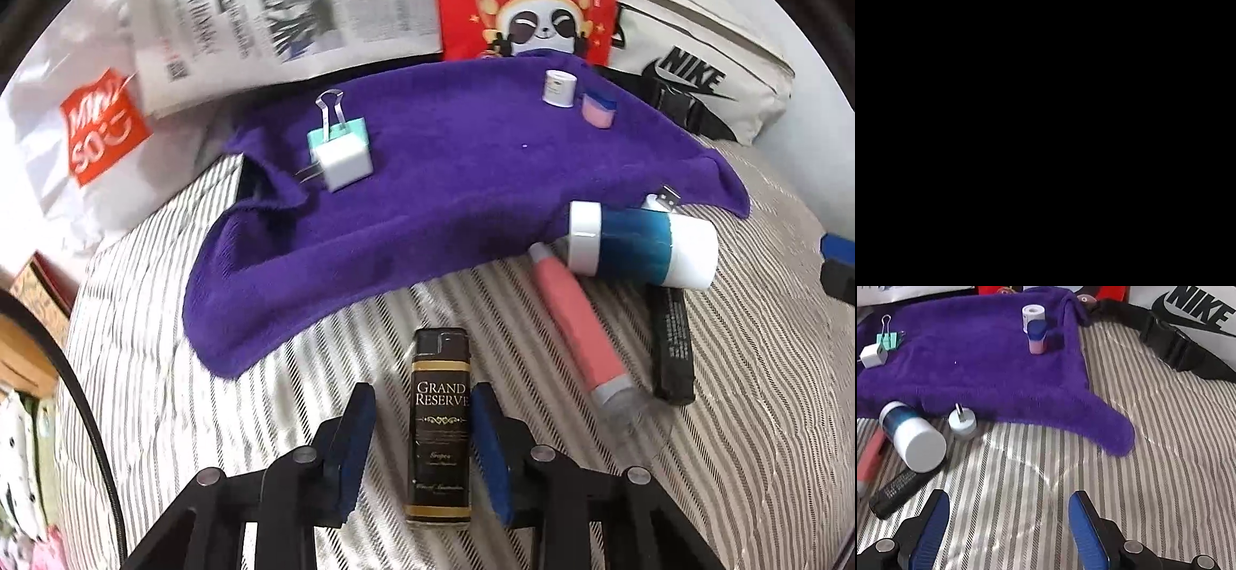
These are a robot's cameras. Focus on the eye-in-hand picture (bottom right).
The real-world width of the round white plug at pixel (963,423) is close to 28mm.
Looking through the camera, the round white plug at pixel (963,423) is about 215mm away.
